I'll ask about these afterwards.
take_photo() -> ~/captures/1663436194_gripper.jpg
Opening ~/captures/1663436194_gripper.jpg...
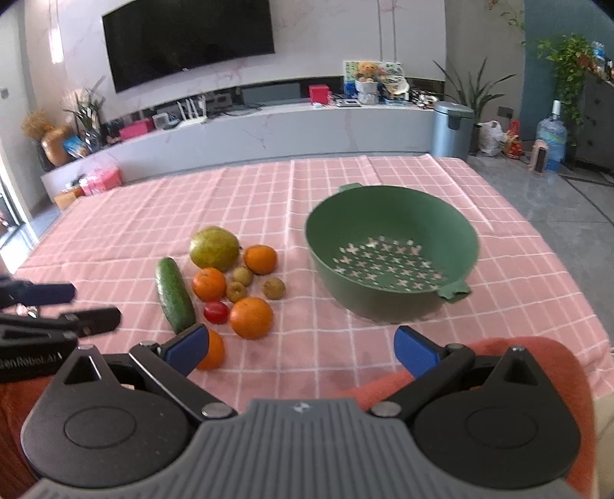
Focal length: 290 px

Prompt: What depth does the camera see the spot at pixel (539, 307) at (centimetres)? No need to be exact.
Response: 28 centimetres.

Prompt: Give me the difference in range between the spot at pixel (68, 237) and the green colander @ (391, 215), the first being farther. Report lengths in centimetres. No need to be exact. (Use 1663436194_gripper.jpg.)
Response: 15 centimetres.

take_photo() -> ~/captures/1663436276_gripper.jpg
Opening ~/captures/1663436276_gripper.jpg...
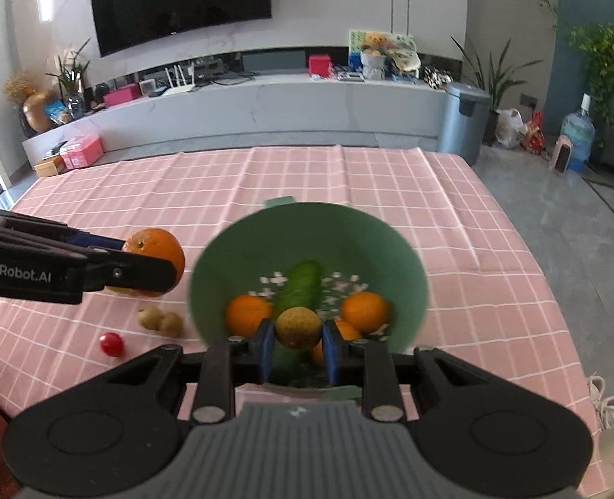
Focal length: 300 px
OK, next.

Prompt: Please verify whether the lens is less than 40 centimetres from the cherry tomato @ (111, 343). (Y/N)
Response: Y.

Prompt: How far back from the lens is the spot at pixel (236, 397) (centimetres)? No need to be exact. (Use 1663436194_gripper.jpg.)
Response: 25 centimetres.

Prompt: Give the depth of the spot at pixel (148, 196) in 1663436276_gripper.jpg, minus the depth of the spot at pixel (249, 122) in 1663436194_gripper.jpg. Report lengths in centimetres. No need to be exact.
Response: -115 centimetres.

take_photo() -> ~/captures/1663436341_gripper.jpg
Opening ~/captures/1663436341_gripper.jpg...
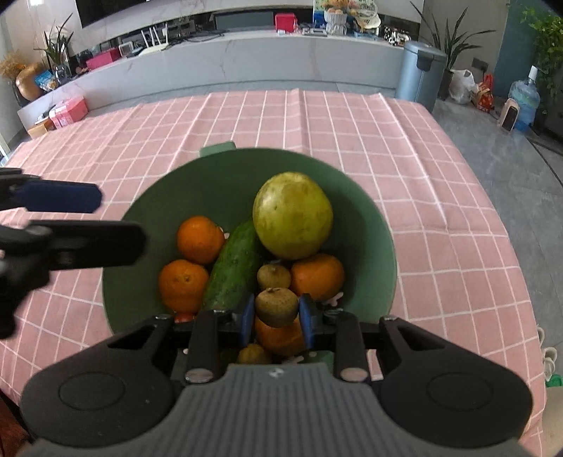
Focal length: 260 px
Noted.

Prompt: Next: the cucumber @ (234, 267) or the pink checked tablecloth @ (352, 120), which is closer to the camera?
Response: The cucumber.

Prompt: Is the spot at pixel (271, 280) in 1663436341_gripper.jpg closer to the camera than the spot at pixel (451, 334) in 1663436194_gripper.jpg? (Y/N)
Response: Y.

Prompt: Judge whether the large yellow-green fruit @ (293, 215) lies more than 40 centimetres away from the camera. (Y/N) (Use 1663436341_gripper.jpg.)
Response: N.

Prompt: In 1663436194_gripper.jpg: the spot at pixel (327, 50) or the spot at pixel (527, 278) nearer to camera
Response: The spot at pixel (527, 278).

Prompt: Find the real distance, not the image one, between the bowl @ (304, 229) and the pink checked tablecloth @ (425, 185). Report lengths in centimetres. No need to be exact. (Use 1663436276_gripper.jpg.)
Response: 28 centimetres.

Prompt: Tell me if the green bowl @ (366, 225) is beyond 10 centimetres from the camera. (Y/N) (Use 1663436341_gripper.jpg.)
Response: Y.

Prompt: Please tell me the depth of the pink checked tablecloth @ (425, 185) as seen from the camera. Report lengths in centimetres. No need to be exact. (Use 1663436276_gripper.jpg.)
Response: 48 centimetres.

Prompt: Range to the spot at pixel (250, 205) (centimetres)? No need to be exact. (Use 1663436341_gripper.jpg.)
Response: 24 centimetres.

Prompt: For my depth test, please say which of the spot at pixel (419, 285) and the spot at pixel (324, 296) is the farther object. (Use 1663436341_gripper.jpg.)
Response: The spot at pixel (419, 285).

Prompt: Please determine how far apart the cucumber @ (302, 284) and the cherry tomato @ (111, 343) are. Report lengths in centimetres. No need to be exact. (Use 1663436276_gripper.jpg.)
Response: 21 centimetres.

